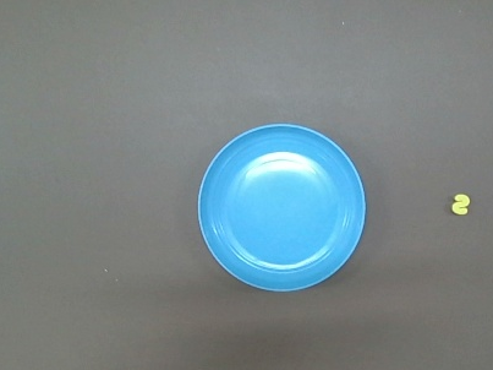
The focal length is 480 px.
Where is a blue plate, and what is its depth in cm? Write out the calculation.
Location: (280, 206)
Endpoints: (197, 207), (365, 207)
Apparent size = 365 - 197 = 168 px
Actual size ≈ 19.8 cm
Distance from the camera = focal length * actual size / apparent size = 480 * 19.8 / 168 = 56.6 cm
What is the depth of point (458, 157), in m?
0.576
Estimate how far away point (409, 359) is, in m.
0.611
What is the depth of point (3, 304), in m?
0.597
